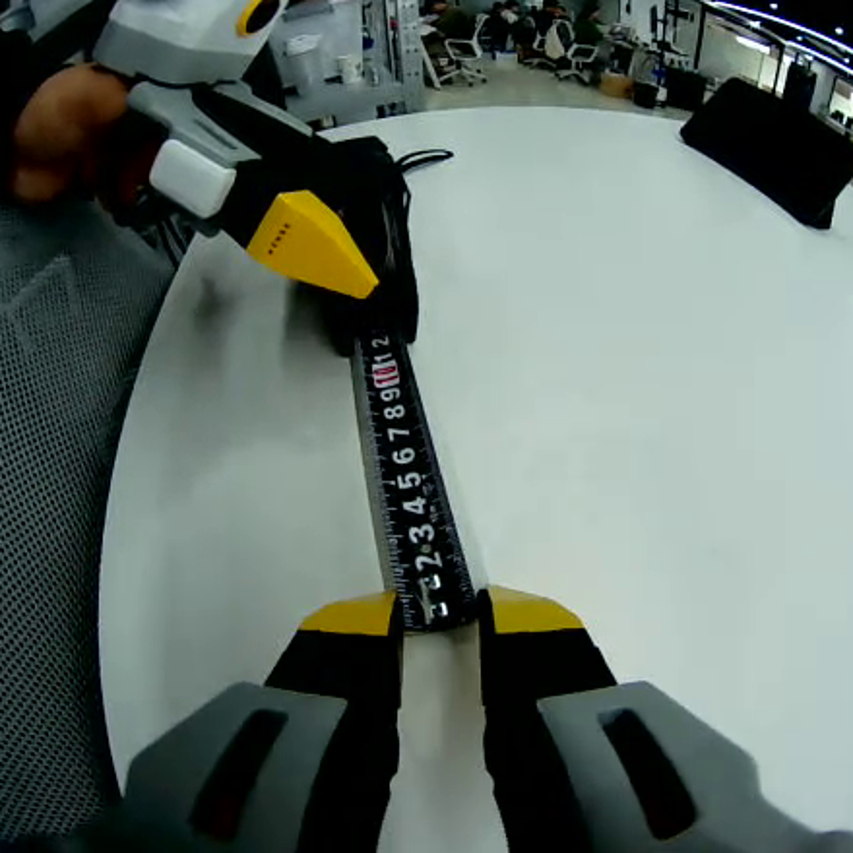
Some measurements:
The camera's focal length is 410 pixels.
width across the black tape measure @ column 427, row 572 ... 24 millimetres
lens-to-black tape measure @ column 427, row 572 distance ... 115 millimetres
